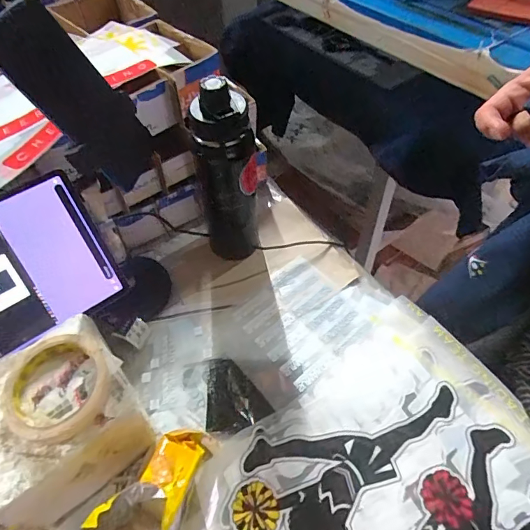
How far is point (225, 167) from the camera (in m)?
0.50
